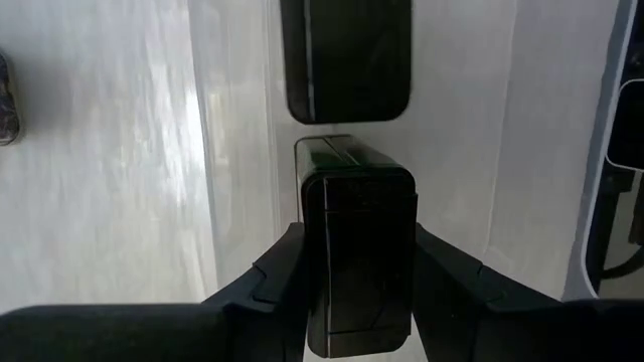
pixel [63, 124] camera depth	4.9 in.
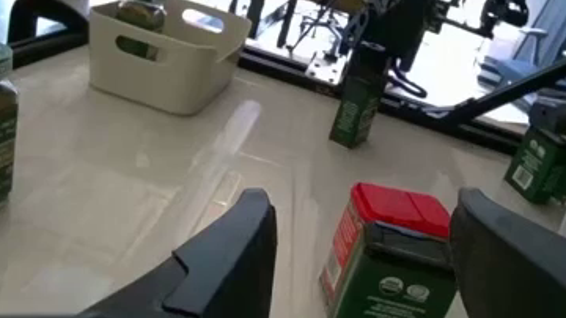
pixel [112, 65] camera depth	24.7 in.
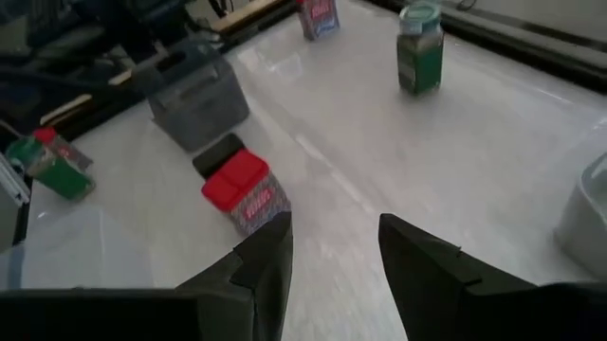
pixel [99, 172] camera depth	21.0 in.
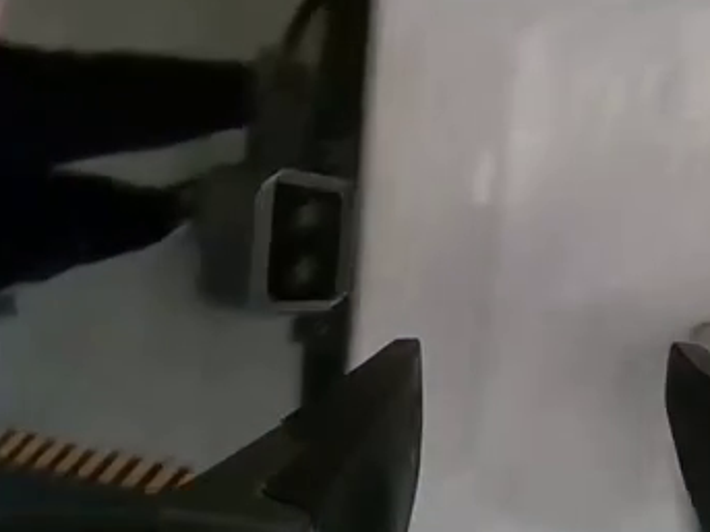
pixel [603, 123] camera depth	8.1 in.
